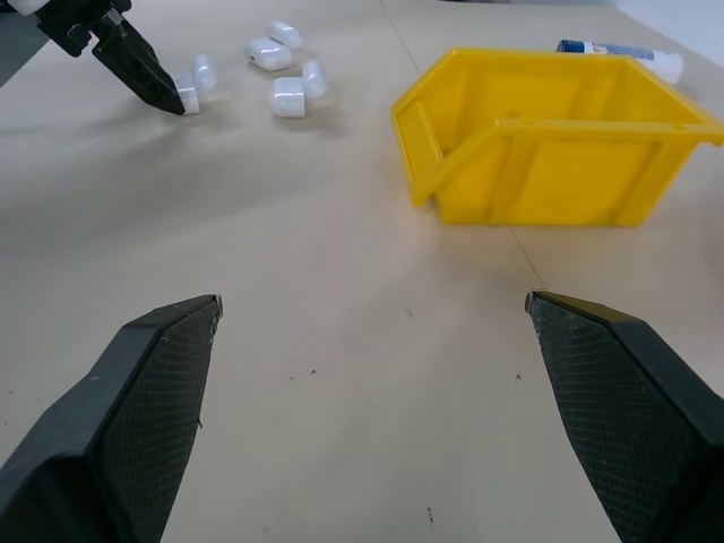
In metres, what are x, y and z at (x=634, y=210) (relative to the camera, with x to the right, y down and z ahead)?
(0.175, -0.038, 0.274)

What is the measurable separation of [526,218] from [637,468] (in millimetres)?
235

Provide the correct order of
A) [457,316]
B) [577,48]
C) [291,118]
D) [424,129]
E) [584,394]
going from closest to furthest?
[584,394], [457,316], [424,129], [291,118], [577,48]

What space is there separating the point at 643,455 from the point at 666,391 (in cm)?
1.1

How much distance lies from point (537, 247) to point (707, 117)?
12.0cm

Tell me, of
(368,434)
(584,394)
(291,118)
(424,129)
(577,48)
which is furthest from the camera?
(577,48)

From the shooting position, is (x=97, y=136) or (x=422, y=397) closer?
(x=422, y=397)

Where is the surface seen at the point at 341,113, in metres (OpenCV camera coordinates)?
(-0.012, -0.139, 0.388)

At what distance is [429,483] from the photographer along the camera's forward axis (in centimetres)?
16.7

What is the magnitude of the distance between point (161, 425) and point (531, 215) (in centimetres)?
25.9

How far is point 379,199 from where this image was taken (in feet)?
0.983

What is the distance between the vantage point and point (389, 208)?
0.294 m

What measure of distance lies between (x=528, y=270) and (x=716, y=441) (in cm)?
21.0

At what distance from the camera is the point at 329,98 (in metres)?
0.407

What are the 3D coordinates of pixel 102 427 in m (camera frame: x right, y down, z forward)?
(-0.032, 0.020, 0.056)

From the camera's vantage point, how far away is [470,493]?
0.534 ft

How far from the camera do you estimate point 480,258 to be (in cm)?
26.2

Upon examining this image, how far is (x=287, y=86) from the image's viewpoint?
368 millimetres

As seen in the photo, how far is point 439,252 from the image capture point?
26.3 cm

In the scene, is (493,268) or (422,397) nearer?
(422,397)

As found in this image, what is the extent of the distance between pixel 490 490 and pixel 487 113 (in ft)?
0.860

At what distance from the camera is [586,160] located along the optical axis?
0.815ft

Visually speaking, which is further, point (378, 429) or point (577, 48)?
point (577, 48)
